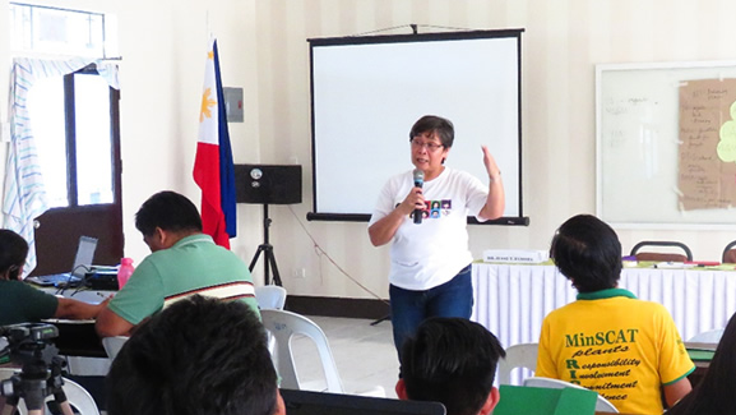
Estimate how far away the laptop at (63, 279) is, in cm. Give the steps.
Edge pixels: (38, 285), (97, 238)
Physical span ~ 34.0 cm
Span in pixels = sqrt((97 - 38)**2 + (285 - 238)**2) = 75 px
Focal length ~ 1080 px
Distance = focal length * physical span / span in pixels = 1080 * 34.0 / 75 = 489.6 cm
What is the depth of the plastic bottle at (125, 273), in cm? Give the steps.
Edge pixels: (130, 258), (119, 288)
Physical span ~ 13.7 cm
Span in pixels = sqrt((130 - 119)**2 + (288 - 258)**2) = 32 px
Distance = focal length * physical span / span in pixels = 1080 * 13.7 / 32 = 462.4 cm
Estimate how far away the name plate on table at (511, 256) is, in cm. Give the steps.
Edge pixels: (482, 255), (548, 257)
Physical span ~ 32.8 cm
Span in pixels = sqrt((548 - 482)**2 + (257 - 255)**2) = 66 px
Distance = focal length * physical span / span in pixels = 1080 * 32.8 / 66 = 536.7 cm
